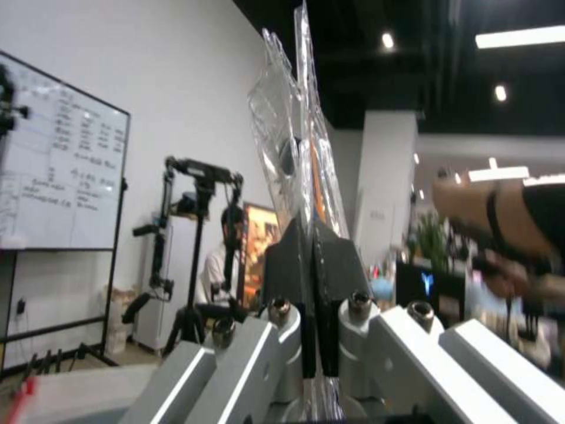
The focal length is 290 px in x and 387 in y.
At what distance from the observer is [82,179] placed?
6.821 ft

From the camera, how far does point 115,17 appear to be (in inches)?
86.63

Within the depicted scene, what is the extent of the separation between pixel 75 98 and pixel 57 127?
0.192 meters

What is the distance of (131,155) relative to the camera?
2.402m

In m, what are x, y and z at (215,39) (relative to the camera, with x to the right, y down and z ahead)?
(-0.662, -1.402, 3.006)

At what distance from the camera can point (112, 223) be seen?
2282 mm

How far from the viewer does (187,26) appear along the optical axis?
2724 millimetres

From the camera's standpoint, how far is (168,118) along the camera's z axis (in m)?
2.634

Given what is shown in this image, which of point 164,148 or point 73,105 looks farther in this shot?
point 164,148

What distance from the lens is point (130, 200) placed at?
2.434 meters

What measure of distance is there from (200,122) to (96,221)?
1.215m

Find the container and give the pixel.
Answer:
(300, 141)

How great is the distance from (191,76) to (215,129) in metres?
0.471

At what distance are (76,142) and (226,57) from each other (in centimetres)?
168.2

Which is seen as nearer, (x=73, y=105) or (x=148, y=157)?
(x=73, y=105)

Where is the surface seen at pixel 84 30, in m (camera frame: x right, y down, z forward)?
(-1.395, -1.002, 2.035)

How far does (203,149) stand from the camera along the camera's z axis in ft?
9.765
